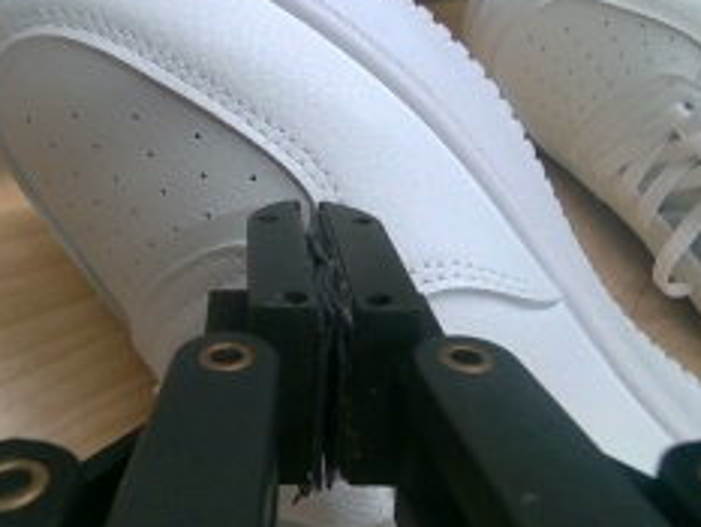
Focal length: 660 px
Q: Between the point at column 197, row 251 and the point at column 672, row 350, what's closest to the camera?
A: point at column 197, row 251
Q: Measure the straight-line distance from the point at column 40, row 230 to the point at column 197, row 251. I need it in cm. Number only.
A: 8.4
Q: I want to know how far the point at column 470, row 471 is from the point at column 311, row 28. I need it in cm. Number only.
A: 9.3
